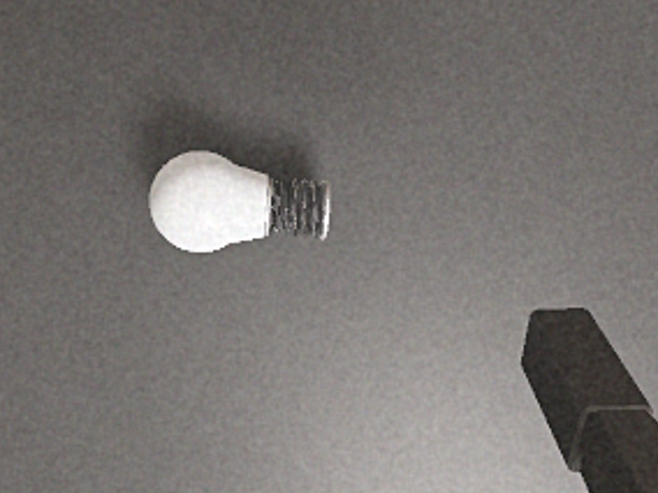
The actual distance between pixel (x=439, y=17) and the bulb at (x=232, y=204) is close to 0.07 metres.
As far as I can tell, the bulb at (x=232, y=204) is 0.15 metres from the camera.
Pixel (x=117, y=218) lies at roughly 0.17 metres from the camera.
